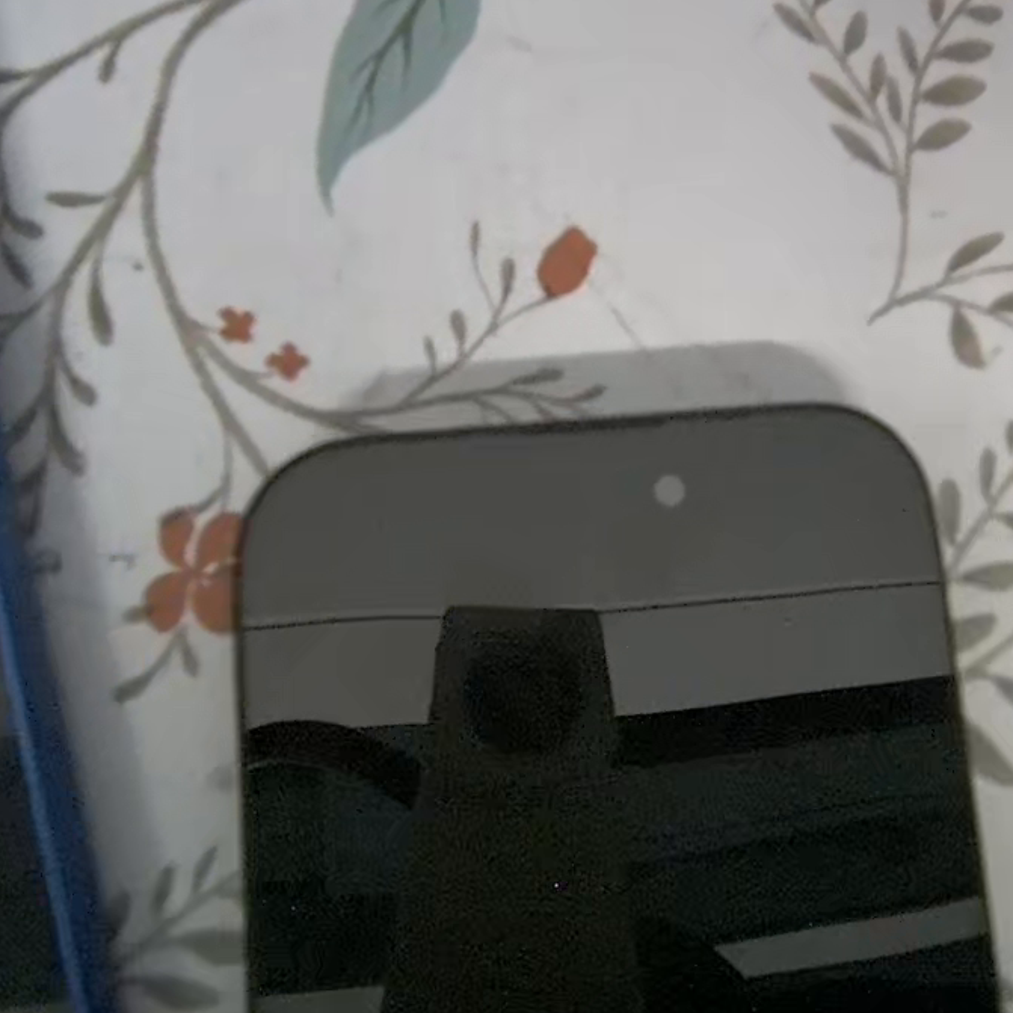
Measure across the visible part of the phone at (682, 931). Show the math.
Real size ≈ 6.9 cm
Edges: (249, 964), (987, 909)
Apparent size = √((987 - 249)² + (964 - 909)²) = 740 px
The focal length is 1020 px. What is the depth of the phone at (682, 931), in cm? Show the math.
Distance = focal length × real size / apparent size = 1020 × 6.9 / 740 = 9.5 cm
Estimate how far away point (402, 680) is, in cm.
9.7
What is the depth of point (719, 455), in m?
0.103
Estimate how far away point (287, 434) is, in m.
0.110
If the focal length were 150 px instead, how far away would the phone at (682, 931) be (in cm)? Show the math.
Distance = focal length × real size / apparent size = 150 × 6.9 / 740 = 1.4 cm
